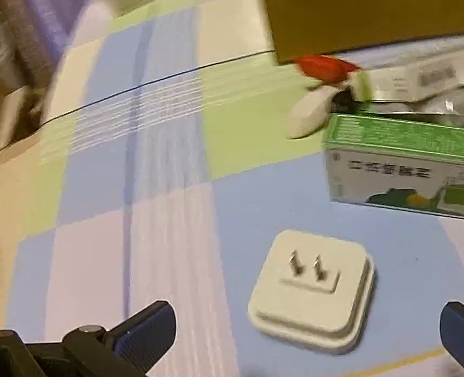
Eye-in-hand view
est. distance the point at column 35, row 74 to the white plug adapter at column 312, row 288	178 centimeters
the checked tablecloth at column 159, row 196 z-depth	33 centimeters
the green carton at column 415, row 167 camera depth	22 centimeters
distance camera to the point at column 181, row 142	36 centimeters
